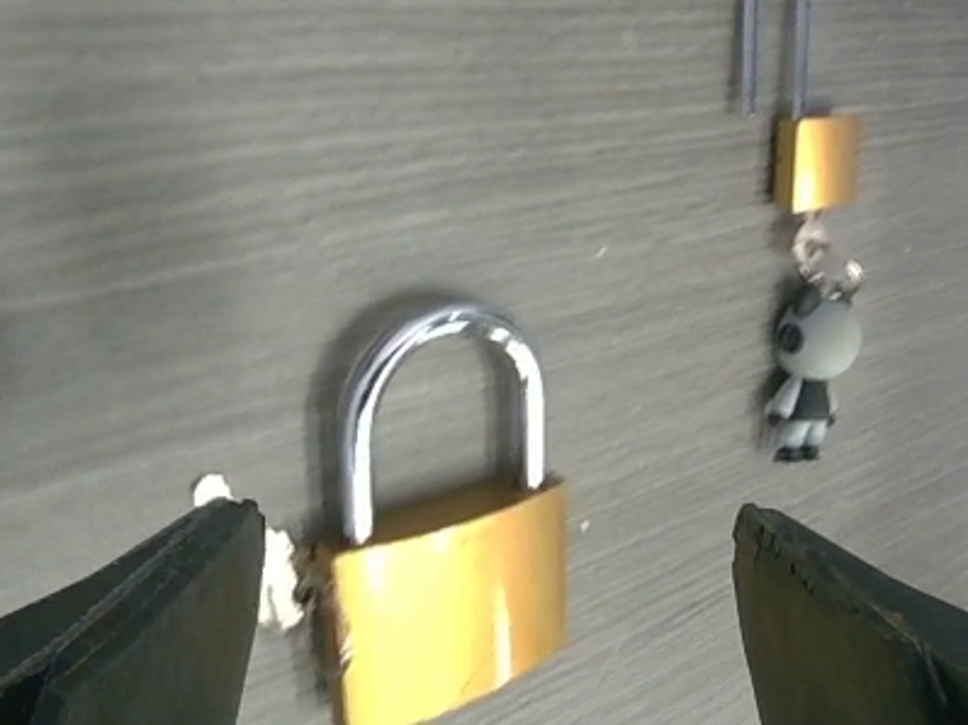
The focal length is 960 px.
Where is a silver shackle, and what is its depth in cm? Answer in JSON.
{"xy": [456, 319], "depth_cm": 21.7}
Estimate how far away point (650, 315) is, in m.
0.27
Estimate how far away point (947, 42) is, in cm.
31.8
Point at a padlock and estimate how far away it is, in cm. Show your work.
Location: (451, 582)
Edges: (447, 305), (447, 711)
Apparent size = 711 − 305 = 406 px
True size ≈ 9.9 cm
Depth = focal length × true size ÷ apparent size = 960 × 9.9 ÷ 406 = 23.4 cm
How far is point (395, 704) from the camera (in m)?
0.23
